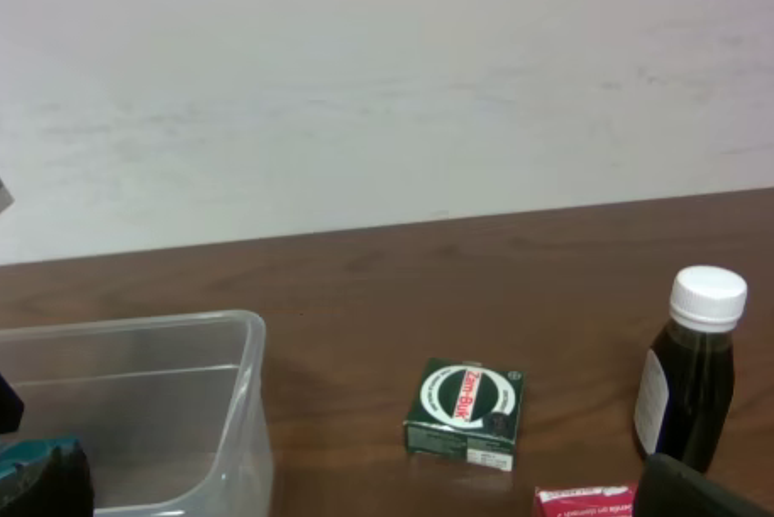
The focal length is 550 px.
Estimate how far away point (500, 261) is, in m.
0.514
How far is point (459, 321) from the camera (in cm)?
43.7
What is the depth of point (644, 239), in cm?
52.6
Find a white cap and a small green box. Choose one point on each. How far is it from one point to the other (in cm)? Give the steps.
White cap: at (708, 299), depth ≈ 24.7 cm
Small green box: at (466, 405), depth ≈ 32.1 cm
Gap in the image plane ≈ 11.5 cm
Depth gap = 32.1 - 24.7 = 7.4 cm
Total distance = √(gap in the image plane² + depth gap²) = √(11.5² + 7.4²) = 13.7 cm
